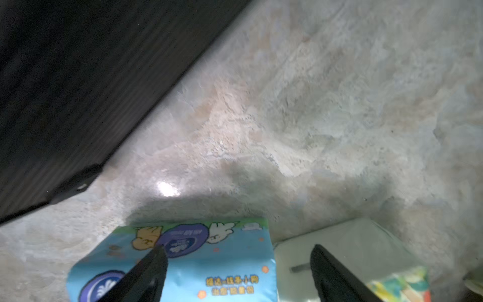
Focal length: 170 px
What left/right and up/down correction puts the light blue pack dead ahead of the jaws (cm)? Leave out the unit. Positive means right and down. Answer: (-1.3, 2.1)
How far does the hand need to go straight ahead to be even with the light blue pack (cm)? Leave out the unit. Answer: 1.3
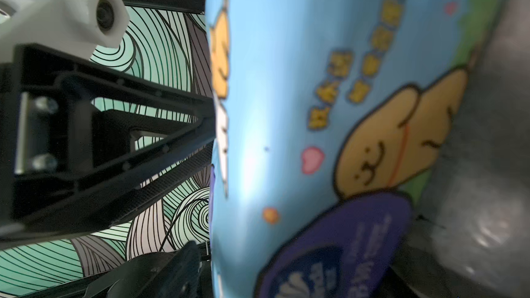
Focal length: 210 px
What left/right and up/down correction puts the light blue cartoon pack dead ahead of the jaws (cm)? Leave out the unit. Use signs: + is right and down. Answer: (0.8, -8.9)
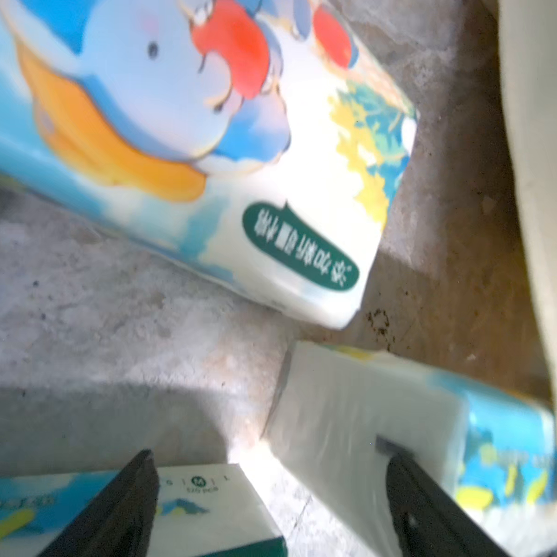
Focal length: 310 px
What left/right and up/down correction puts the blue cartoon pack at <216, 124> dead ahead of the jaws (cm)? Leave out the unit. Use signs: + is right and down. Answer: (-1.4, -8.6)
